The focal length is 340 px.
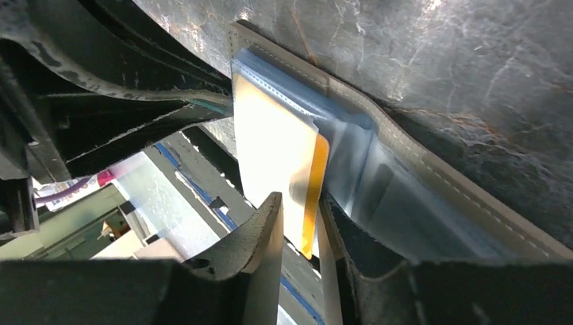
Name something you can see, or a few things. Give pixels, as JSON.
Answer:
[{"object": "clear sleeve", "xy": [365, 165]}]

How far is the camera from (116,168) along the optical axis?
66.4 cm

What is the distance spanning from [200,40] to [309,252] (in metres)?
0.120

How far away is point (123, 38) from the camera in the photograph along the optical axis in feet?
0.329

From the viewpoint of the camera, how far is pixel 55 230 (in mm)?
5196

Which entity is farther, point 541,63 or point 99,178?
point 99,178

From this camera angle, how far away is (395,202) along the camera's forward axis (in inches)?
4.66

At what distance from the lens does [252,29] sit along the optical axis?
0.141 metres

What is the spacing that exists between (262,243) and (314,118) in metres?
0.049

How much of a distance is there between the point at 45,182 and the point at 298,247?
4.27 inches

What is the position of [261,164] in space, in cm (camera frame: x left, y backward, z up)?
(1.1, -16.0, -0.1)

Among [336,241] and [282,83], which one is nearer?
[336,241]

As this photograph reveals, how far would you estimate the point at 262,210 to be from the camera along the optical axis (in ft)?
0.385

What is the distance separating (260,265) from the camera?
7.4 centimetres

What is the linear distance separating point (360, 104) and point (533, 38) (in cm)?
5.3

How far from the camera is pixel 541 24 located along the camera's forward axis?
6.8cm

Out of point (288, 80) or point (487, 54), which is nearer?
point (487, 54)

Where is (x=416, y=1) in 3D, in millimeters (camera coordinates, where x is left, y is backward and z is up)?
(-33, -85, 41)
